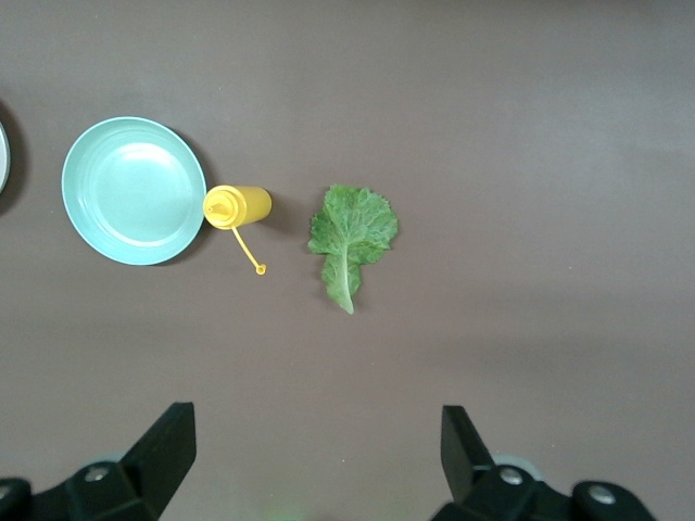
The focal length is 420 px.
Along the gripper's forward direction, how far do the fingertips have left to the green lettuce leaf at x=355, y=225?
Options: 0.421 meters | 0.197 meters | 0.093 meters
0.421 meters
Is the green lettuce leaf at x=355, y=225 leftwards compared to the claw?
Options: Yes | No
No
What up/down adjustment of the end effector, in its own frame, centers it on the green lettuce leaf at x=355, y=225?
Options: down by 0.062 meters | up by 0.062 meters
up by 0.062 meters
